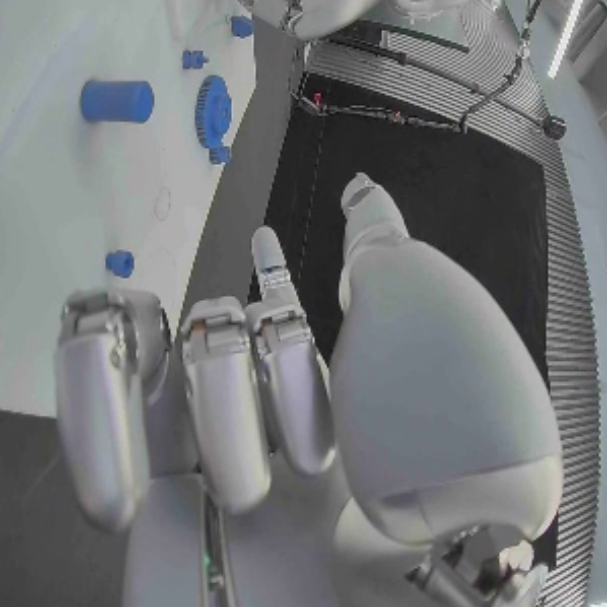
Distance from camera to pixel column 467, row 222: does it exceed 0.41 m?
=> yes
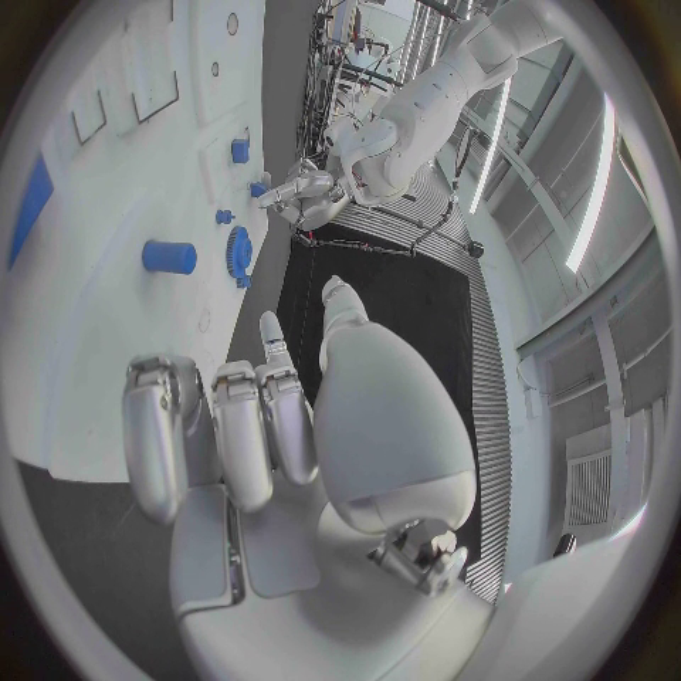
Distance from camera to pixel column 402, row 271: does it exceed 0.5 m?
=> yes
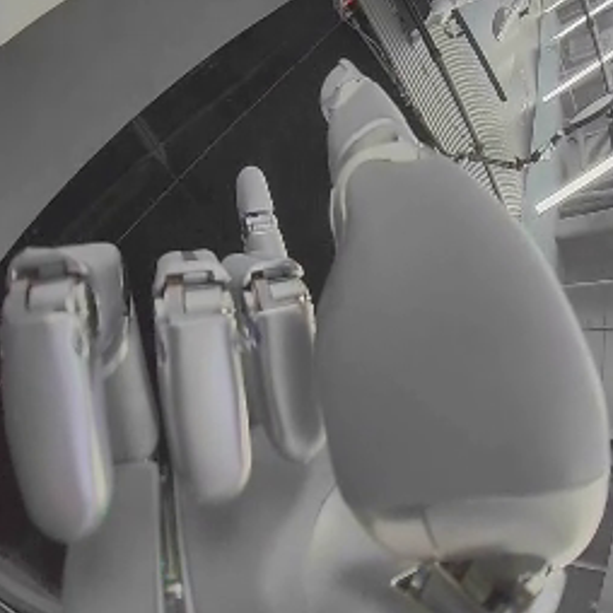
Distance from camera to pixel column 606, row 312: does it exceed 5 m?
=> no
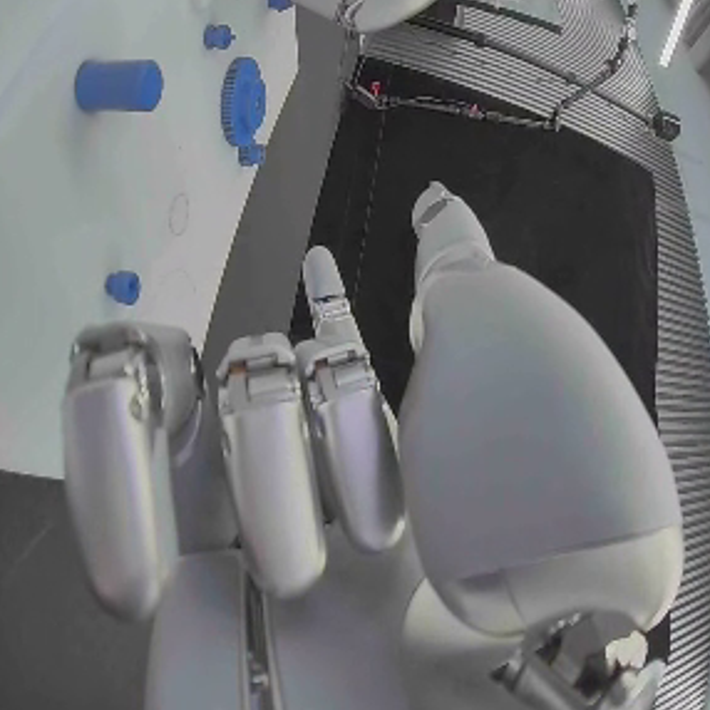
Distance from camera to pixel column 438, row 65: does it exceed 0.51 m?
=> yes
